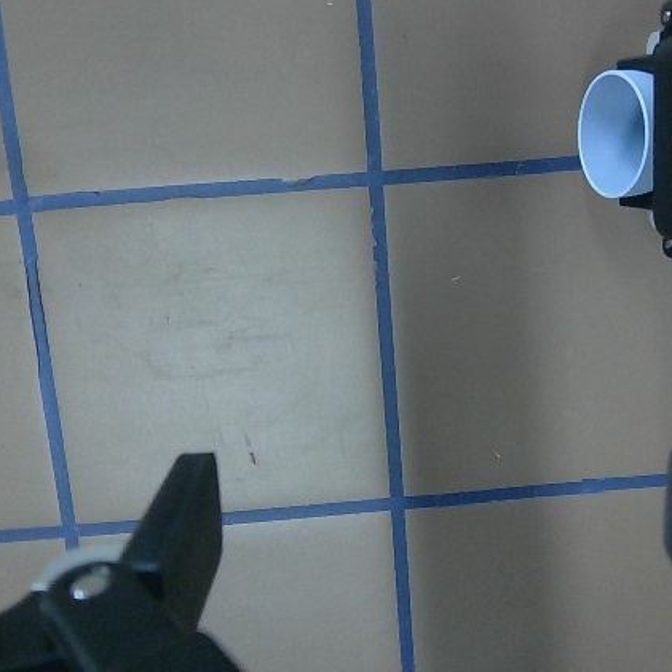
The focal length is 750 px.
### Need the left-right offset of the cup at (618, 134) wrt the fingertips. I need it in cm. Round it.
right by 12cm

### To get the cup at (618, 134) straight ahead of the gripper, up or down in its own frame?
up

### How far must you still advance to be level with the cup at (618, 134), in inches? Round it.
about 12in

